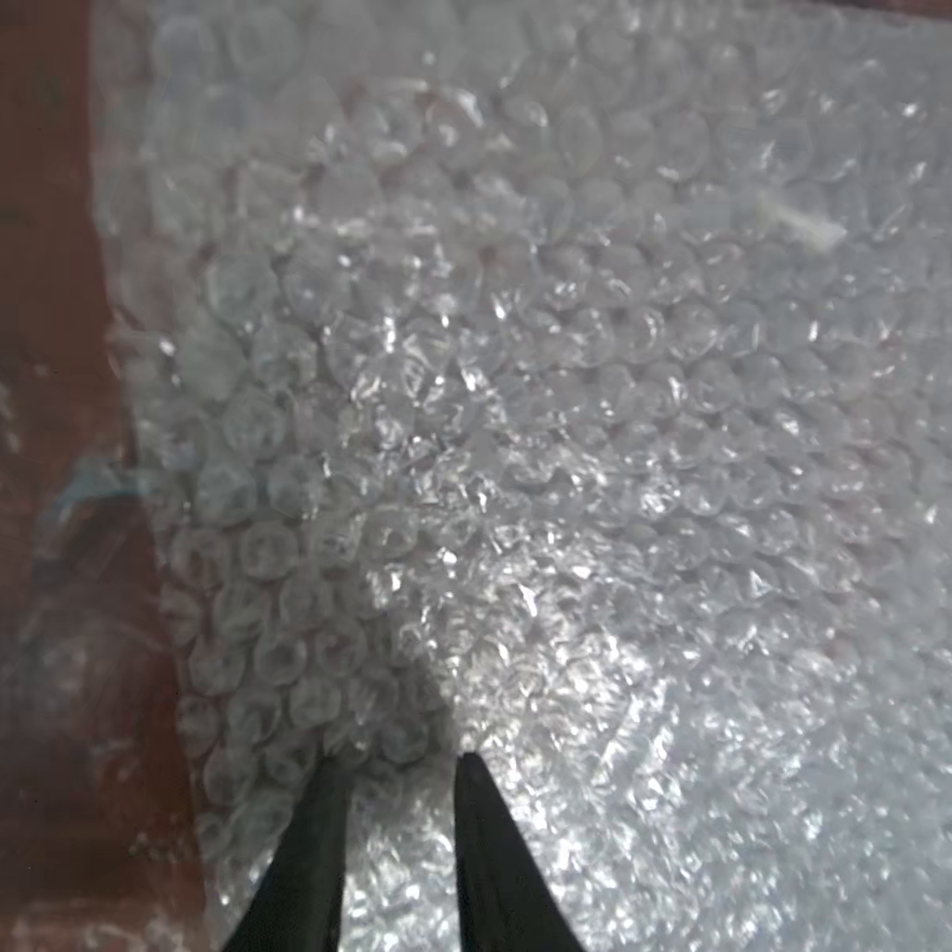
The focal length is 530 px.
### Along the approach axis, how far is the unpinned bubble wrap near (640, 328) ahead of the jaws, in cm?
That'd be 3.3 cm.

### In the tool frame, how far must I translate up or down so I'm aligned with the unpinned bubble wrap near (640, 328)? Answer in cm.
The gripper should go 6.7 cm up.

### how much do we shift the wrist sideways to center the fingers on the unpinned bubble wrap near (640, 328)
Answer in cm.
About 4.3 cm right.

